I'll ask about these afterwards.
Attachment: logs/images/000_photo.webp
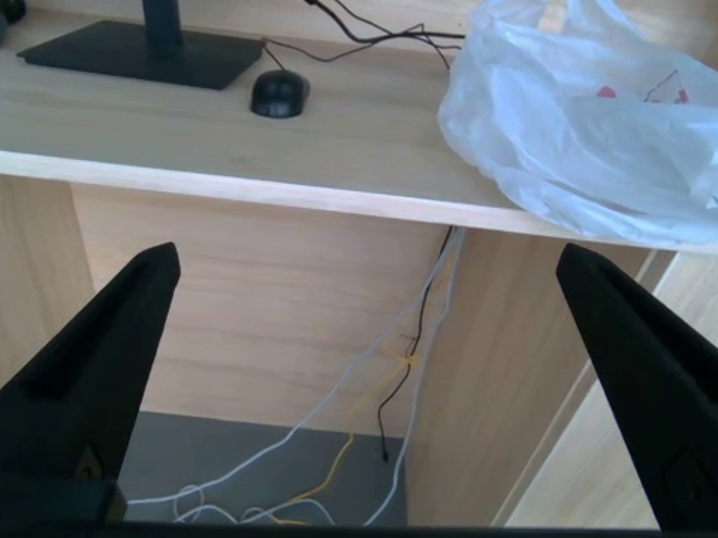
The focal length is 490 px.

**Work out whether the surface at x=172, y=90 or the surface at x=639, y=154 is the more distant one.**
The surface at x=172, y=90

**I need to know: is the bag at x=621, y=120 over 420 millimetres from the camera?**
Nope

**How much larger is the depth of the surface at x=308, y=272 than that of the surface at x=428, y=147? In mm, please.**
551 millimetres

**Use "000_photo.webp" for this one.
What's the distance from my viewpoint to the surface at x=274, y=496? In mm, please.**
1117 millimetres

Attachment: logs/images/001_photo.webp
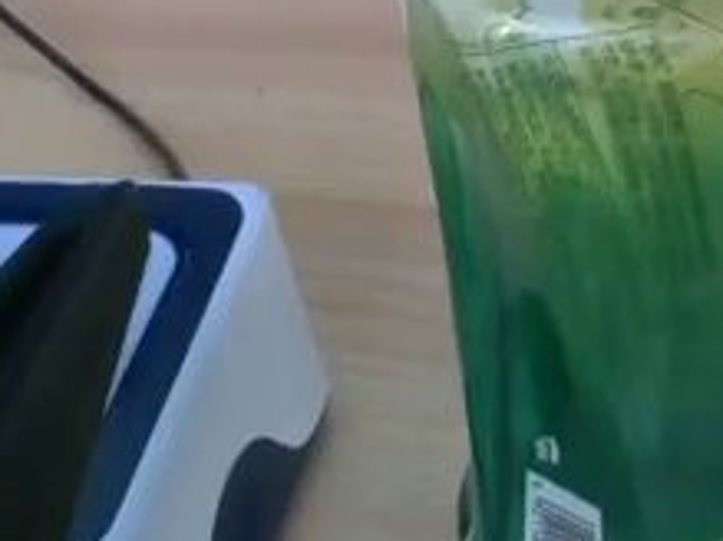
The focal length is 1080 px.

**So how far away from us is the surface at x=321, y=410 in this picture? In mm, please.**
274 millimetres

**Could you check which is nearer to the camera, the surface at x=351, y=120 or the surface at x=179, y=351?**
The surface at x=179, y=351

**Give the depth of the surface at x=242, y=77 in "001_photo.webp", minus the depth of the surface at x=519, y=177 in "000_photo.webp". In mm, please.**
92 millimetres

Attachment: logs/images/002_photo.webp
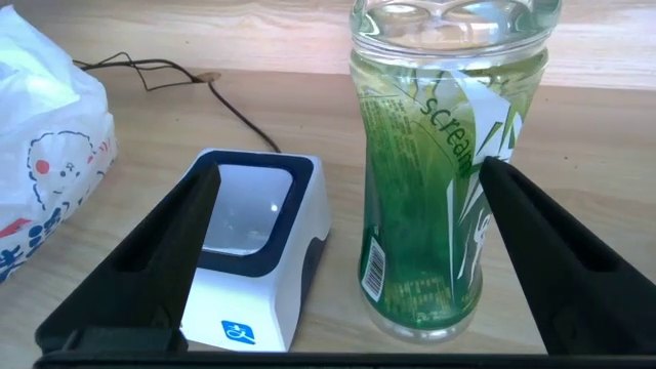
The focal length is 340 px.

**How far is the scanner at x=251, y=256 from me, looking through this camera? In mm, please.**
173 millimetres

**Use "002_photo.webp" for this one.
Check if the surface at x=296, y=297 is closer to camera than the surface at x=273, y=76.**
Yep

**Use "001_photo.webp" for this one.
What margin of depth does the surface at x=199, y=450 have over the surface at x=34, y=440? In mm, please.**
108 millimetres

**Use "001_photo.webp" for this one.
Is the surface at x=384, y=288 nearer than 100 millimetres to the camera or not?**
Nope

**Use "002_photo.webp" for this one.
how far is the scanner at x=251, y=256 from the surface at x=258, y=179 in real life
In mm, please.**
64 millimetres

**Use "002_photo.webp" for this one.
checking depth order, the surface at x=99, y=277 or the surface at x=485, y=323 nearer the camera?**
The surface at x=99, y=277

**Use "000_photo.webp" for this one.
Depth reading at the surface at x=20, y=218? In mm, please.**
769 millimetres

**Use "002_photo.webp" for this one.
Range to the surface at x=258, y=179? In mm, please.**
222 millimetres

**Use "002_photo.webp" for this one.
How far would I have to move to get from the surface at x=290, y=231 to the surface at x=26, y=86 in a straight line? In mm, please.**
271 millimetres

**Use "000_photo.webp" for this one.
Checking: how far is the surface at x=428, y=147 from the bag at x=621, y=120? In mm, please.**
171 millimetres

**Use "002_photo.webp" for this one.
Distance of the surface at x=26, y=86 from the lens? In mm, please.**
276 millimetres

